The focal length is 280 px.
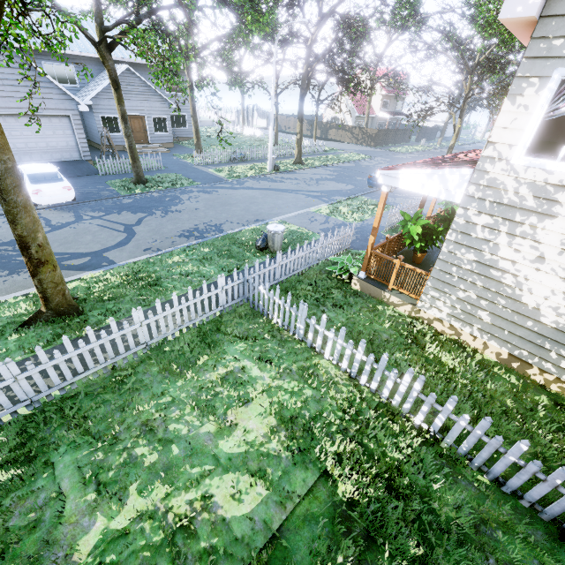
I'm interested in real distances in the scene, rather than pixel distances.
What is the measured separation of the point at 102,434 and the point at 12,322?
4.39m

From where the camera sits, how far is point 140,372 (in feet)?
18.8

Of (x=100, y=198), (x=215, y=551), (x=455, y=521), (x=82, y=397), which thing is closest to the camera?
(x=215, y=551)

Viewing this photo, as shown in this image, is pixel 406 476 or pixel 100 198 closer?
pixel 406 476

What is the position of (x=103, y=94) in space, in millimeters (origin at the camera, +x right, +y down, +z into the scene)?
(-13348, -14008, 21094)

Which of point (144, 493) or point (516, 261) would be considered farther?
point (516, 261)

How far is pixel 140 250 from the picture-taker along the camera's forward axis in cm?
1026

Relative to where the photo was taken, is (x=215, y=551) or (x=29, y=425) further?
(x=29, y=425)

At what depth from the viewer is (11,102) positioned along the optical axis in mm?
14719

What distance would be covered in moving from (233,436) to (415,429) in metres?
3.26

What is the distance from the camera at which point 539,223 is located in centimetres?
523

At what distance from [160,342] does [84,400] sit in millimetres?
1727

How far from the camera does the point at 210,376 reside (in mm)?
5719

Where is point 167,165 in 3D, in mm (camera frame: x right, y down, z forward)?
(-8411, -8540, 20625)

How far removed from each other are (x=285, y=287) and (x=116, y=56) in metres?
26.4

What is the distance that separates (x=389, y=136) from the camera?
133 feet

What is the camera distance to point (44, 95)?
50.8 feet

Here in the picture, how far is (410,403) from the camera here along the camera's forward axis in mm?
5047

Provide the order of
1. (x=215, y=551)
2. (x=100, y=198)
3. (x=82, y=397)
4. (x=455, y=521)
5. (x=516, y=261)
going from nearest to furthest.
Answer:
(x=215, y=551)
(x=455, y=521)
(x=82, y=397)
(x=516, y=261)
(x=100, y=198)

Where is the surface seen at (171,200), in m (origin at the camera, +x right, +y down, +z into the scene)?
(-5.83, -4.30, 14.87)

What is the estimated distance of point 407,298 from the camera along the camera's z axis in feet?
25.7

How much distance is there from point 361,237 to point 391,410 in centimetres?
833

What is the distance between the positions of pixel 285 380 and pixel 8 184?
21.0ft
